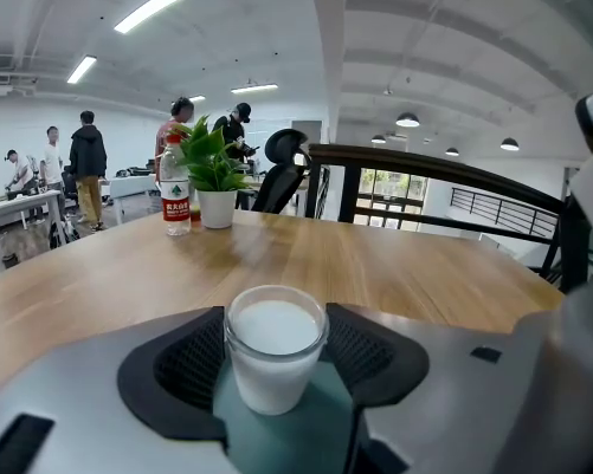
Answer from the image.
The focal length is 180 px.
<question>How far off is the plant at x=212, y=177 from whoever took this picture? I need it in mm.</question>
<answer>365 mm</answer>
<question>Would you say the spot at pixel x=381, y=131 is behind the bottle at x=175, y=201, depth-wise, from the camera's view? Reply YES or NO.</question>
<answer>YES</answer>
<question>Need the farther of the spot at pixel x=279, y=223 and the spot at pixel x=244, y=82 from the camera.</question>
<answer>The spot at pixel x=244, y=82</answer>
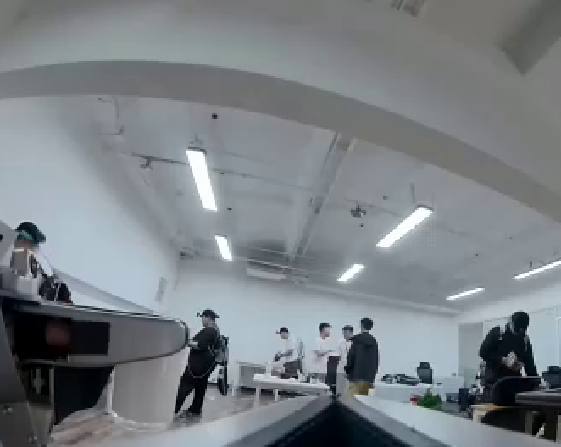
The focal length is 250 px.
<question>How far off is the spot at pixel x=449, y=207 from whoever took this picture? I need it in mm.</question>
<answer>3686 mm</answer>
<question>Would you say the spot at pixel x=433, y=349 is behind the spot at pixel x=383, y=82, depth-wise, from the camera's view? Reply YES or NO.</question>
<answer>YES</answer>
<question>Need the farther of the spot at pixel x=407, y=139 and the spot at pixel x=438, y=49 from the camera.</question>
<answer>The spot at pixel x=438, y=49</answer>
